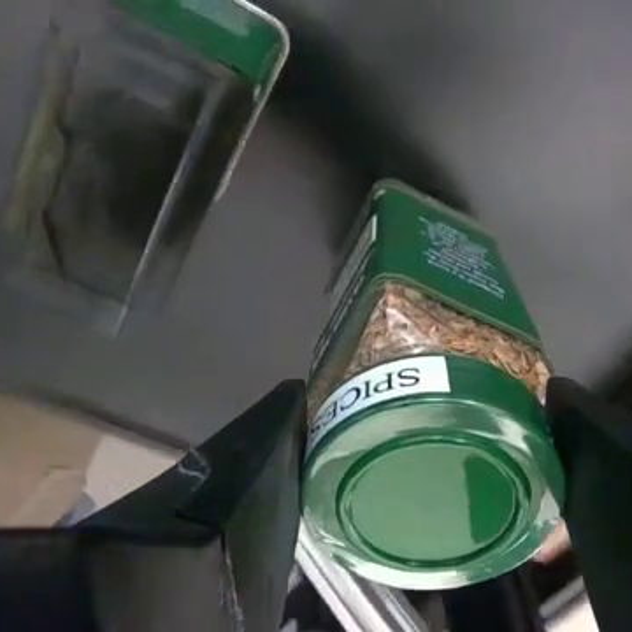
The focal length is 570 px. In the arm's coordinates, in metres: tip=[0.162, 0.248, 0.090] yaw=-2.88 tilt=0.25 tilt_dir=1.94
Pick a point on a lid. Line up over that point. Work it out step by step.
Lid: pixel (432, 499)
Spot straight below the gripper: (438, 408)
Gap right in the image ~ -0.003 m
Gap up in the image ~ 0.000 m
Image right, in the arm's axes = (cos(yaw), sin(yaw)) = (cos(-2.88), sin(-2.88)) = (-0.966, -0.259)
Image up, in the arm's axes = (-sin(yaw), cos(yaw)) = (0.259, -0.966)
Move = gap right * image right + gap up * image up = -0.003 * (-0.966, -0.259) + 0.000 * (0.259, -0.966) = (0.003, 0.001) m
New position = tip + move = (0.162, 0.248) + (0.003, 0.001) = (0.165, 0.249) m
Length of the move = sqrt(0.003**2 + 0.001**2) = 0.003 m
Lined up to begin with (within 0.02 m)? 0.003 < 0.02, so yes
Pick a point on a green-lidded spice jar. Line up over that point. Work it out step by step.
Green-lidded spice jar: pixel (429, 387)
Spot straight below the gripper: (438, 408)
Gap right in the image ~ -0.004 m
Gap up in the image ~ 0.019 m
Image right, in the arm's axes = (cos(yaw), sin(yaw)) = (cos(-2.88), sin(-2.88)) = (-0.966, -0.259)
Image up, in the arm's axes = (-sin(yaw), cos(yaw)) = (0.259, -0.966)
Move = gap right * image right + gap up * image up = -0.004 * (-0.966, -0.259) + 0.019 * (0.259, -0.966) = (0.009, -0.017) m
New position = tip + move = (0.162, 0.248) + (0.009, -0.017) = (0.171, 0.231) m
Length of the move = sqrt(0.009**2 + (-0.017)**2) = 0.019 m
Lined up to begin with (within 0.02 m)? 0.019 < 0.02, so yes
